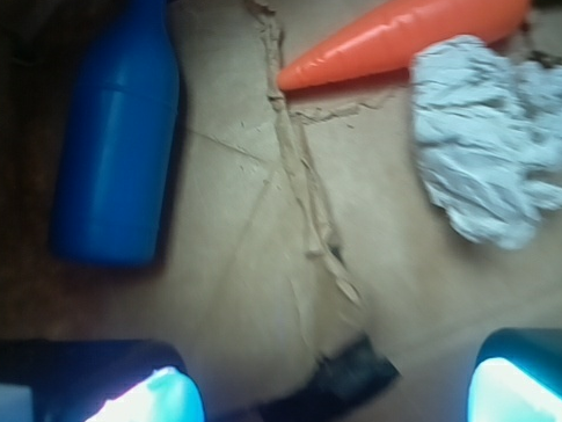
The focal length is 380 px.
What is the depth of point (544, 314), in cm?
13.8
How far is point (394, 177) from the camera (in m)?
0.14
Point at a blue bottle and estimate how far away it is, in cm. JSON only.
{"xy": [109, 194], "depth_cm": 11.8}
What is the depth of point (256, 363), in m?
0.13
